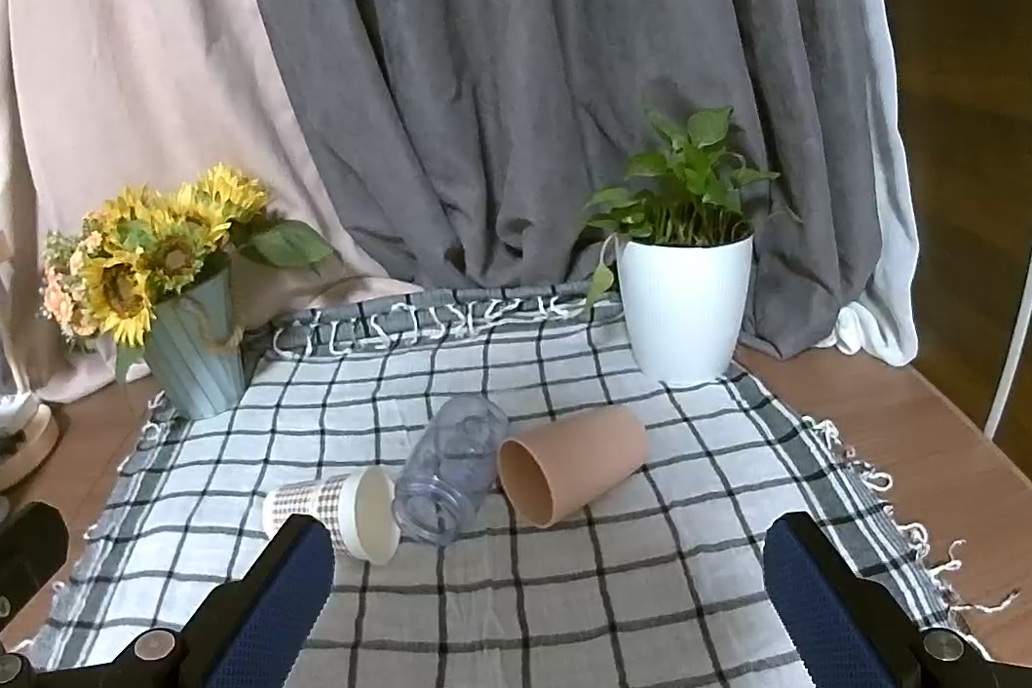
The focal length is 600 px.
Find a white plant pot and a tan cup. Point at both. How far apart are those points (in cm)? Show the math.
White plant pot: pixel (682, 296), depth ≈ 56.2 cm
Tan cup: pixel (557, 468), depth ≈ 42.8 cm
Difference in the image plane ≈ 18.4 cm
Depth difference = 56.2 - 42.8 = 13.4 cm
Distance = √(difference in the image plane² + depth difference²) = √(18.4² + 13.4²) = 22.8 cm
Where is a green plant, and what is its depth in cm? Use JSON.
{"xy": [687, 195], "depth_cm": 54.8}
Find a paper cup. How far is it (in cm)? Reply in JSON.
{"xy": [352, 503], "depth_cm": 40.2}
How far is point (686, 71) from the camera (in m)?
0.58
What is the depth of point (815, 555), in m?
0.09
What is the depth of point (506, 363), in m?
0.69
